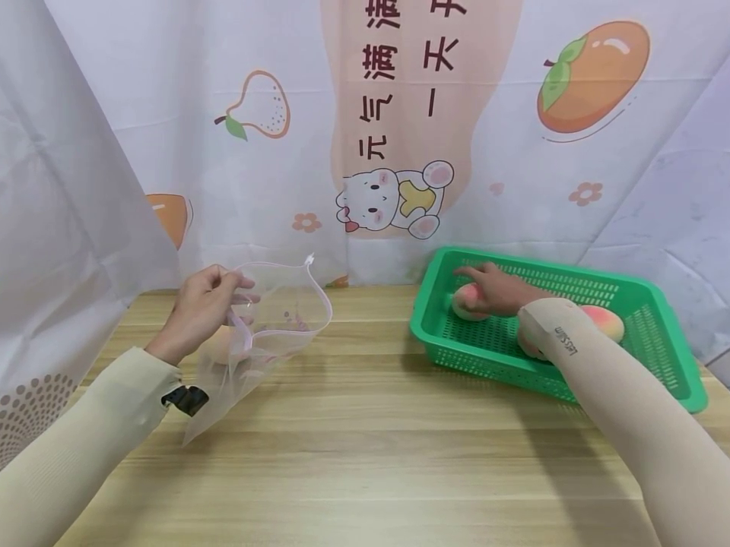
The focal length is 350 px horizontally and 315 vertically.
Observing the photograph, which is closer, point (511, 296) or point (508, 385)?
point (511, 296)

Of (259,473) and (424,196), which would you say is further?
(424,196)

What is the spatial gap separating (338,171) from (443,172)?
16.7cm

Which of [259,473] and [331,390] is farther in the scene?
[331,390]

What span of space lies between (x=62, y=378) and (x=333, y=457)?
1.358 ft

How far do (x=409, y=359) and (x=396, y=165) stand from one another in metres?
0.352

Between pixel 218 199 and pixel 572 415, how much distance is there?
65.3cm

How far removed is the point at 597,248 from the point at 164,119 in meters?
0.769

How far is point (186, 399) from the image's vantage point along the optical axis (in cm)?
34.4

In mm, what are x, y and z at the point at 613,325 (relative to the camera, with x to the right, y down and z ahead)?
(379, 89, 584)

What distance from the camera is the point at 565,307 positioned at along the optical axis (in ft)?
1.481

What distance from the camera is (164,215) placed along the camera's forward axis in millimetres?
517

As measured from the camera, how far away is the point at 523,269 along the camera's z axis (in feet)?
2.172

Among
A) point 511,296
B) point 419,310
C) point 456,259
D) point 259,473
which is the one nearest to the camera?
point 259,473

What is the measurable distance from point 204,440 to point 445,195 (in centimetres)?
55.3

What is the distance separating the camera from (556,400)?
1.802 ft

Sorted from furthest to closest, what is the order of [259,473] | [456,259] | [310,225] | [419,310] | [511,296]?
[456,259], [310,225], [419,310], [511,296], [259,473]

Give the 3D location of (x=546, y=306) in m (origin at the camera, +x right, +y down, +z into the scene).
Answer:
(0.220, 0.045, 0.456)

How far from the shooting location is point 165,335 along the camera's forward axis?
32.5cm

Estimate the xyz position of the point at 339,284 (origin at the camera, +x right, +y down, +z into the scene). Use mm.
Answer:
(-54, 25, 739)

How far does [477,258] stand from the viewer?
26.97 inches

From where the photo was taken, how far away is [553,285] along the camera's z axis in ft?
2.212

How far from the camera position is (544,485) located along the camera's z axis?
0.450m
